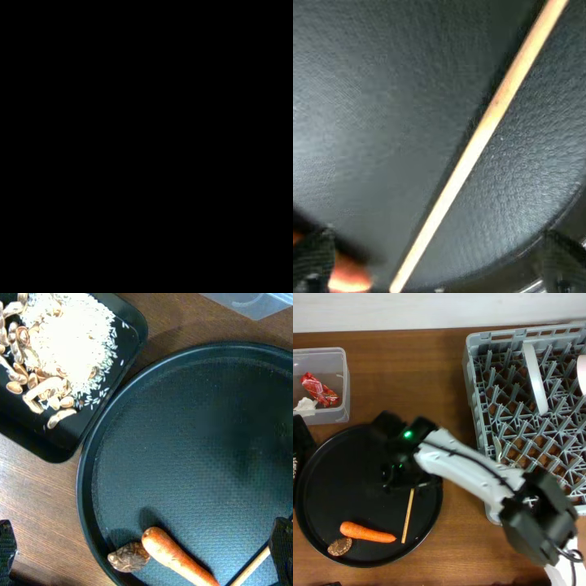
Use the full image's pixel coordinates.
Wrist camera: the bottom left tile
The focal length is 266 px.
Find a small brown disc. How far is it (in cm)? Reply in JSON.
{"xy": [127, 555], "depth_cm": 33.6}
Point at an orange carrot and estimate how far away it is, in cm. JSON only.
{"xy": [177, 559], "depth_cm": 33.4}
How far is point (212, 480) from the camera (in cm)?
33.8
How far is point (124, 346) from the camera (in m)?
0.307
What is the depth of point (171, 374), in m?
0.311
